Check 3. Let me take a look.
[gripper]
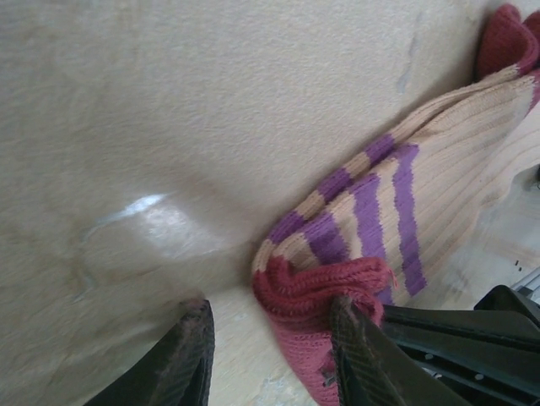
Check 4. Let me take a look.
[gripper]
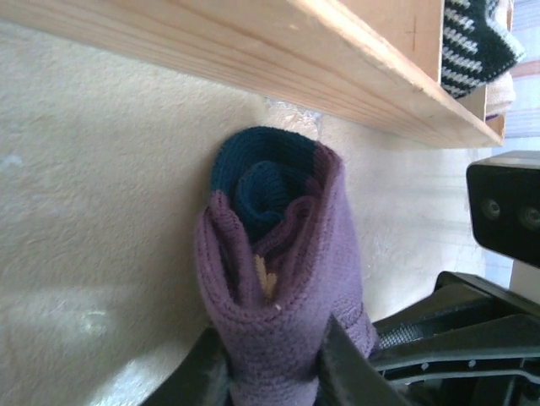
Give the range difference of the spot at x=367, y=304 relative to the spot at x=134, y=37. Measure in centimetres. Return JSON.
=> {"answer_cm": 13.4}
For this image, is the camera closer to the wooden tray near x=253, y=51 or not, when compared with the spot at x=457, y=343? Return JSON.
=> {"answer": true}
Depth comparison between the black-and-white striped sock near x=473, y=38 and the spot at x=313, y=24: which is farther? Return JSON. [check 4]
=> {"answer": "black-and-white striped sock near x=473, y=38"}
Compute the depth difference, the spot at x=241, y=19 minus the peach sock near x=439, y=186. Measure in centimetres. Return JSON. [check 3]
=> {"answer_cm": -7.0}
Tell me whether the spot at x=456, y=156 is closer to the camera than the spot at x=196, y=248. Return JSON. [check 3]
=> {"answer": false}
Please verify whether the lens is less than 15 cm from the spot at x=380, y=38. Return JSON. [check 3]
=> {"answer": true}
